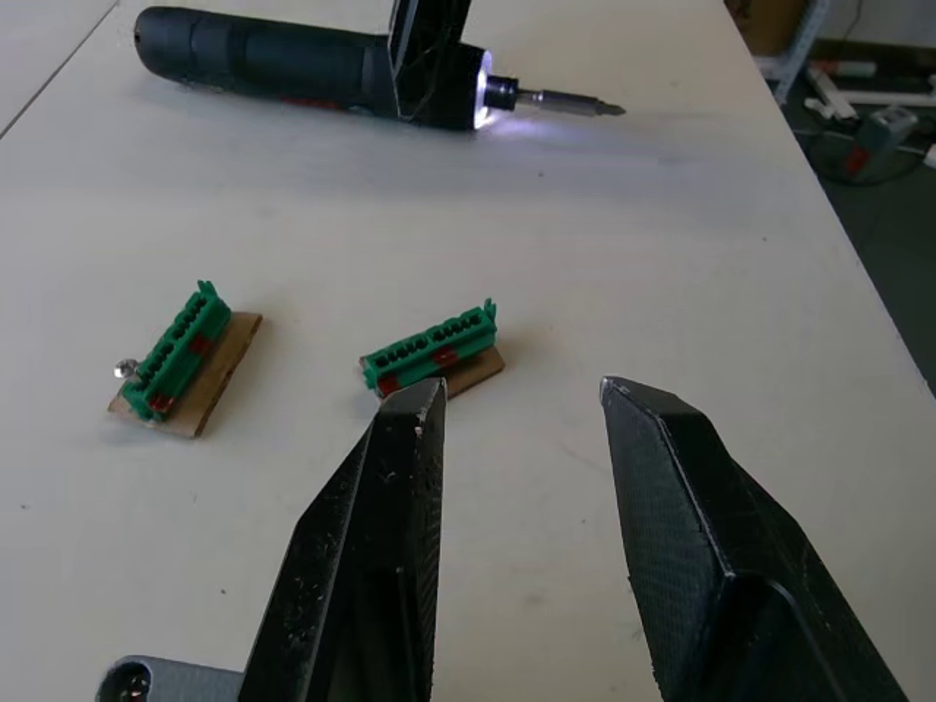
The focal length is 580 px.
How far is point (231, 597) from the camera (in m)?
0.154
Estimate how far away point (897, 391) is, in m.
0.207
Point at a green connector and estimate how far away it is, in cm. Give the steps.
Location: (177, 357)
Opposite edges: (136, 413), (218, 299)
Apparent size = √((218 − 136)² + (413 − 299)²) = 140 px
Physical size ≈ 4.5 cm
Depth = focal length × physical size / apparent size = 580 × 4.5 / 140 = 18.6 cm
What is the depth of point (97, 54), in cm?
30.6
